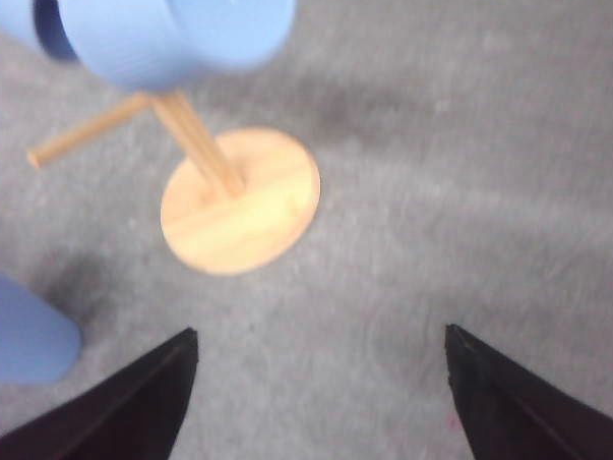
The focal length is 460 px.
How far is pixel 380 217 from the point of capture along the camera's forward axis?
0.374 meters

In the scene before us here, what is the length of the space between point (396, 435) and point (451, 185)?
0.193 m

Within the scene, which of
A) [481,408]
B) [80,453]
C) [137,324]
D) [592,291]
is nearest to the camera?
[80,453]

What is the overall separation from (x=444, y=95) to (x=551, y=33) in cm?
11.5

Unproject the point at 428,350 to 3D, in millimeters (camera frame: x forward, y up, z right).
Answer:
(313, -83, 84)

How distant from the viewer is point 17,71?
62.6cm

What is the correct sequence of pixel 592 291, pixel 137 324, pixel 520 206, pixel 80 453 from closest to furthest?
1. pixel 80 453
2. pixel 592 291
3. pixel 520 206
4. pixel 137 324

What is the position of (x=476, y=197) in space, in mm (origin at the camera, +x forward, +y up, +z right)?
(359, 25, 134)

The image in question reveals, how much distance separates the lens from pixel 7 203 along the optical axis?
0.502m

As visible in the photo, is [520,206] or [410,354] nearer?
[410,354]

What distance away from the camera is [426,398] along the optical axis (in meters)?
0.299

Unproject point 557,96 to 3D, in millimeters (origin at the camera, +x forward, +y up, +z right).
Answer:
(384, 113, 211)

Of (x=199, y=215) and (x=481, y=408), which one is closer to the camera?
(x=481, y=408)

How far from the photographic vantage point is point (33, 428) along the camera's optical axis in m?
0.078

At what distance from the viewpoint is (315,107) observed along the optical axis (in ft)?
1.481

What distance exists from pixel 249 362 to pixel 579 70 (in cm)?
36.6

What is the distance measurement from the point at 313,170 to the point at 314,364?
166 mm

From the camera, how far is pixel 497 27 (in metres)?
0.438

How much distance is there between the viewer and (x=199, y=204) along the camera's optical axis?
0.414 m

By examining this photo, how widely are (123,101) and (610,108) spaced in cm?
48.8

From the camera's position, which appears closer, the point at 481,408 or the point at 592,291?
the point at 481,408

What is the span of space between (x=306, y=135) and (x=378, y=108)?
7.2 cm

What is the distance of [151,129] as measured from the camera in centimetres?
50.0
